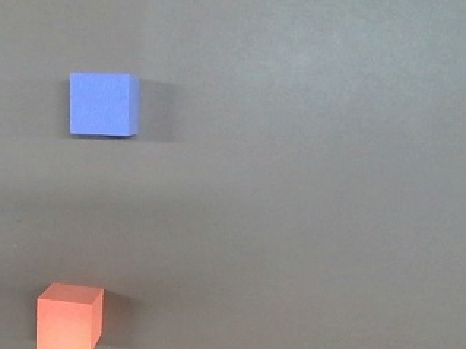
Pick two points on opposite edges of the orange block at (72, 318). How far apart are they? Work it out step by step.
Actual size ≈ 7.3 cm
Endpoints: (36, 317), (102, 320)
Apparent size = sqrt((102 - 36)^2 + (320 - 317)^2) = 66 px
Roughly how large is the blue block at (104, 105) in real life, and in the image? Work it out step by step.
Actual size ≈ 6.7 cm
Endpoints: (70, 105), (138, 105)
Apparent size = 138 - 70 = 68 px
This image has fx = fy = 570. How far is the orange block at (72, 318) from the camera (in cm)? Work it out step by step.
Depth = focal length * actual size / apparent size = 570 * 7.3 / 66 = 63.0 cm
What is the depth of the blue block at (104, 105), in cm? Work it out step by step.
Depth = focal length * actual size / apparent size = 570 * 6.7 / 68 = 56.2 cm
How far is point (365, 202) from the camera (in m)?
0.62
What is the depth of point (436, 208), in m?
0.61
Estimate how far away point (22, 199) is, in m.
0.66
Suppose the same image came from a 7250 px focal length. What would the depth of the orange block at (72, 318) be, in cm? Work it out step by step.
Depth = focal length * actual size / apparent size = 7250 * 7.3 / 66 = 801.9 cm
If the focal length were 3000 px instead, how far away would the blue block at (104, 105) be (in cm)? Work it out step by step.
Depth = focal length * actual size / apparent size = 3000 * 6.7 / 68 = 295.6 cm
